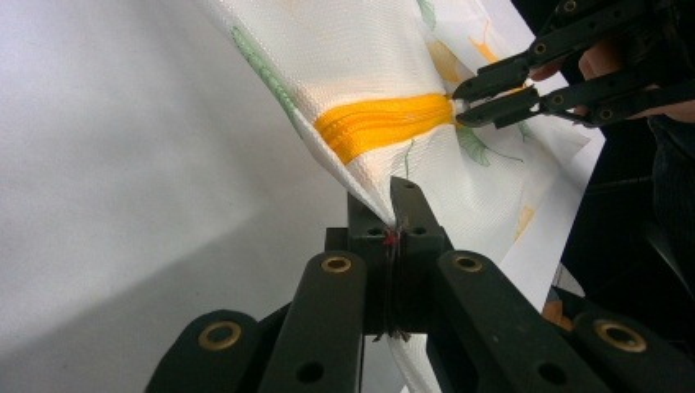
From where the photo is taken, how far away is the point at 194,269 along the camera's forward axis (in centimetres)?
10.4

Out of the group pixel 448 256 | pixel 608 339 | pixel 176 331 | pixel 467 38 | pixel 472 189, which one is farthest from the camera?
pixel 467 38

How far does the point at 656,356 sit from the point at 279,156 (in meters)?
0.12

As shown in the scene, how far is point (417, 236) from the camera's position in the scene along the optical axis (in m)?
0.08

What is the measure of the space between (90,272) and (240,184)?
0.167ft

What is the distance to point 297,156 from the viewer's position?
0.15 metres

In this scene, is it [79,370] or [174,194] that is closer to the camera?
[79,370]

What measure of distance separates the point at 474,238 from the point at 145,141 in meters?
0.17

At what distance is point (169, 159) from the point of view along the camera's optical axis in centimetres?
11.2

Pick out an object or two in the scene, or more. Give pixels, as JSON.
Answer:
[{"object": "zipper", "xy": [381, 123]}]

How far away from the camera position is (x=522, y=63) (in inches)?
7.52

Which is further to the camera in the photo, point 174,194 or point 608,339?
point 174,194

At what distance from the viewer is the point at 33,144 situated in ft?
0.30

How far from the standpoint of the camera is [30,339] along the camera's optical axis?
7.7 cm

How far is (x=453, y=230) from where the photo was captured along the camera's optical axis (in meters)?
0.19

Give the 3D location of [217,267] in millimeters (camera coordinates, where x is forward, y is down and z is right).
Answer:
(109, 22, -40)

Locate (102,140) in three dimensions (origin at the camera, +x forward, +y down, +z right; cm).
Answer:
(10.2, -1.6, -7.1)

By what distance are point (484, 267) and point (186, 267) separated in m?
0.08
